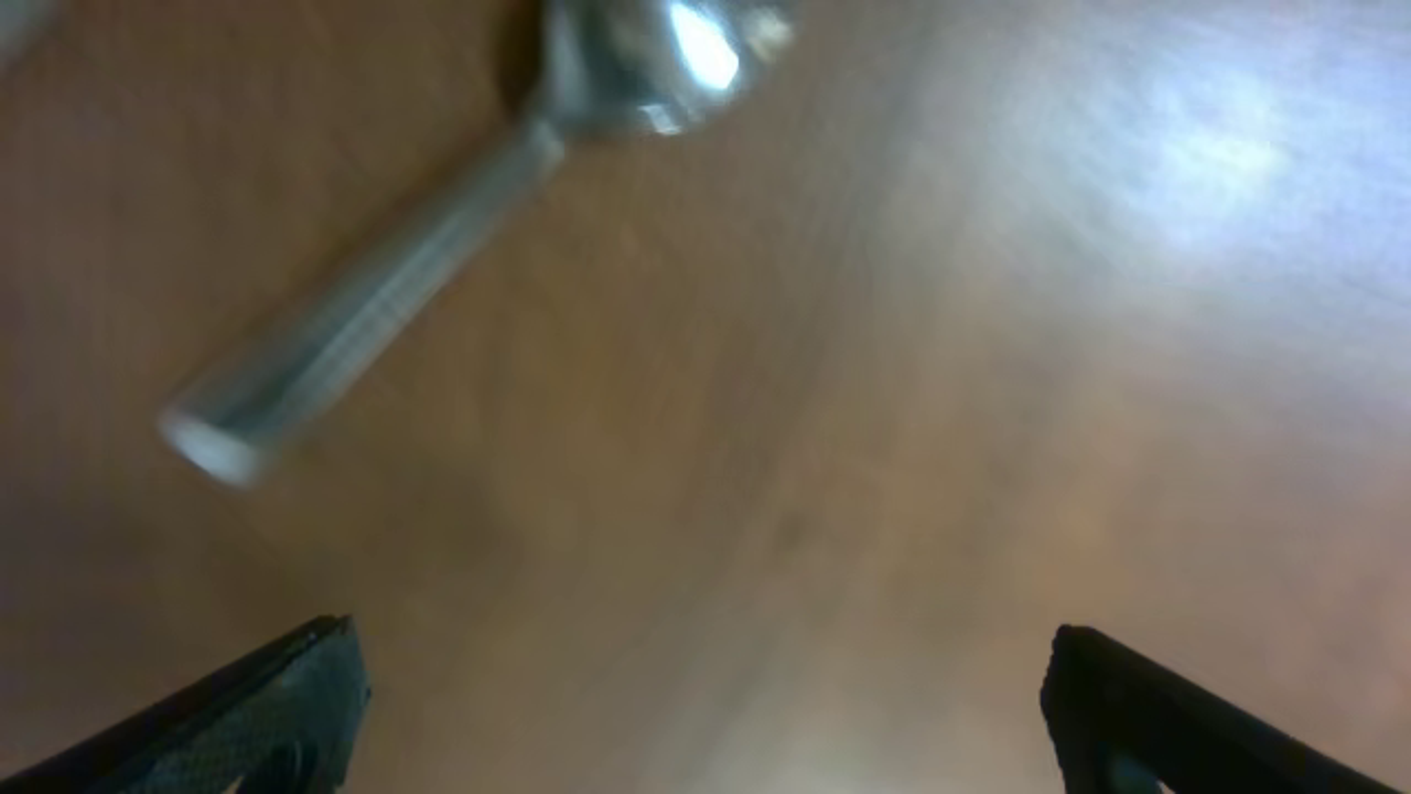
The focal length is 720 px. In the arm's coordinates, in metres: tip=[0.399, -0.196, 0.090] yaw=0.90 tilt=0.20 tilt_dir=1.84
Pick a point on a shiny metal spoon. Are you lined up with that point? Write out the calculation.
Shiny metal spoon: at (653, 58)
Spot straight below the gripper: (656, 431)
Error right in the picture ≈ 0.000 m
Error up in the picture ≈ 0.090 m
Picture right, in the arm's axes = (cos(yaw), sin(yaw)) = (cos(0.90), sin(0.90)) = (0.622, 0.783)
Picture up, in the arm's axes = (-sin(yaw), cos(yaw)) = (-0.783, 0.622)
Move = error right × picture right + error up × picture up = 0.000 × (0.622, 0.783) + 0.090 × (-0.783, 0.622) = (-0.070, 0.056) m
Target = tip + move = (0.399, -0.196) + (-0.070, 0.056) = (0.329, -0.140) m
Length of the move = √((-0.070)² + 0.056²) = 0.090 m
Lined up (within 0.02 m)? 0.090 ≥ 0.02, so no
